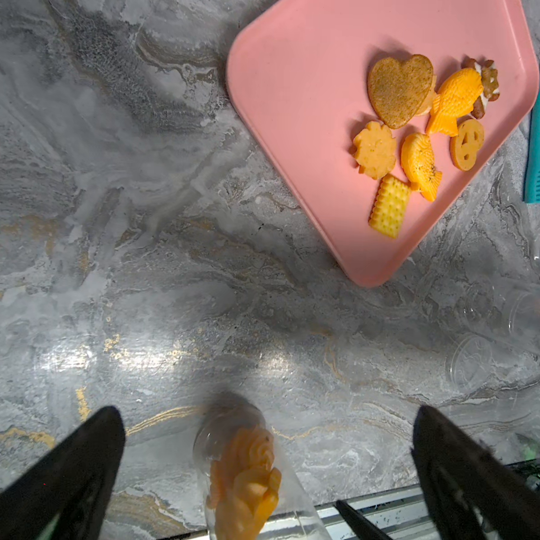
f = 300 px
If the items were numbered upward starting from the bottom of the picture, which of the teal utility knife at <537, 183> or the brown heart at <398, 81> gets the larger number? the brown heart
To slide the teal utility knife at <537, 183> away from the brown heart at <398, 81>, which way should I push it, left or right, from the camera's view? right
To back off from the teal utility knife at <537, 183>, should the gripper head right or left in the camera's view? left
